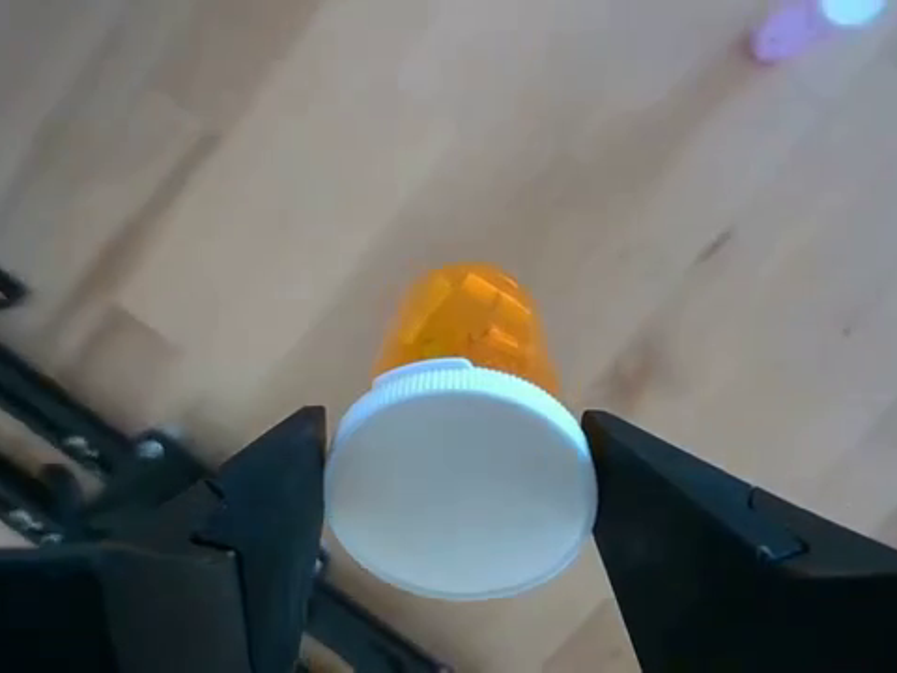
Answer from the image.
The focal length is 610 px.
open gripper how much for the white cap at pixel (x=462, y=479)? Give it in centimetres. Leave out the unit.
4.2

